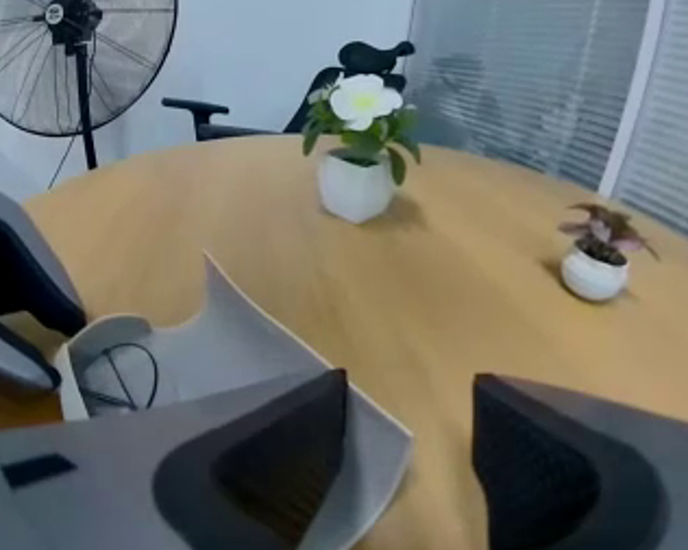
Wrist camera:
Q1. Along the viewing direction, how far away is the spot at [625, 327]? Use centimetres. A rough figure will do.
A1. 22 cm.

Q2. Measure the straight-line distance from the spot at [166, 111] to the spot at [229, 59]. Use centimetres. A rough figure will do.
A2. 37 cm.

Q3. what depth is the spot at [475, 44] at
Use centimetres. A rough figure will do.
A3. 83 cm.

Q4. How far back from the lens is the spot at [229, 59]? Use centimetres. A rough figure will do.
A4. 124 cm.

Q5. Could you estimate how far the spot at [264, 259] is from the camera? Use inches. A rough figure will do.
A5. 11 in.

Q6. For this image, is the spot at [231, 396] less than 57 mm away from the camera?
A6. No.

